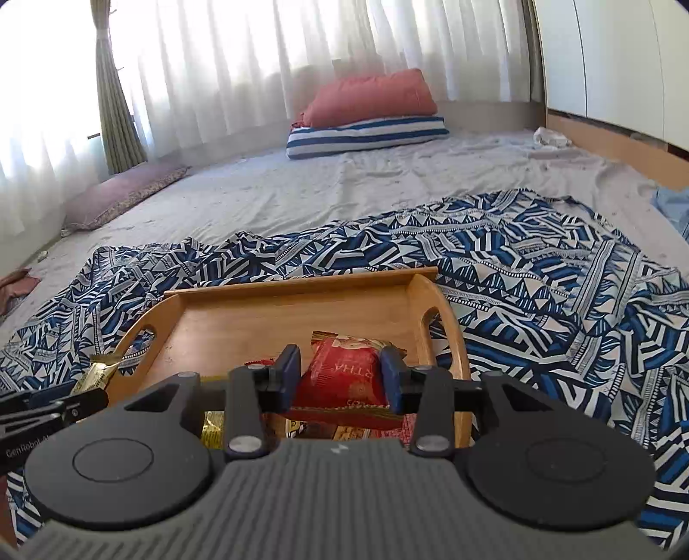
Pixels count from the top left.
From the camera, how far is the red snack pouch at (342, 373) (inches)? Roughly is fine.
5 inches
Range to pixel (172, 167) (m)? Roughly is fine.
1.45 metres
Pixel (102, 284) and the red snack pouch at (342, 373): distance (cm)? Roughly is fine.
65 centimetres
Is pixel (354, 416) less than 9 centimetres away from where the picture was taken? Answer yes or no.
No
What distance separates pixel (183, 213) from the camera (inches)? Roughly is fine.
34 inches
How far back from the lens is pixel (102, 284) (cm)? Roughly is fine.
54 centimetres
